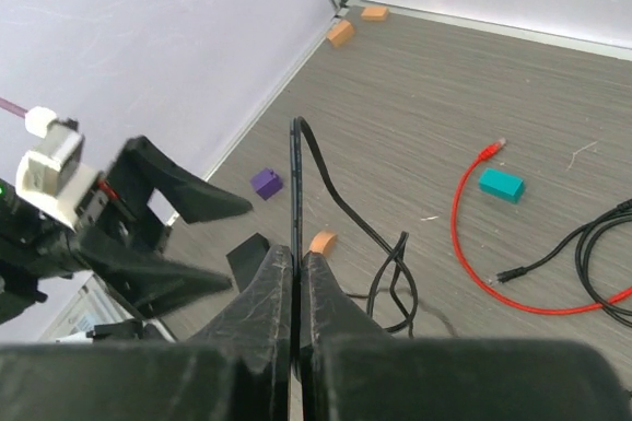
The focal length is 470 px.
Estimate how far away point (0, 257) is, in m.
0.400
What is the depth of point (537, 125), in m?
0.651
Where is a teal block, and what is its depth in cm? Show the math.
Location: (502, 184)
Opposite edges: (481, 177), (523, 193)
Apparent span = sqrt((523 - 481)**2 + (193 - 177)**2) = 45 px
True span ~ 5.5 cm
Distance from the camera = focal length * true span / apparent span = 470 * 5.5 / 45 = 57.4 cm
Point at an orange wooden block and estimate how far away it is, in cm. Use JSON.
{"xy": [341, 33], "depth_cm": 91.3}
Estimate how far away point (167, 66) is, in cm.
85.1
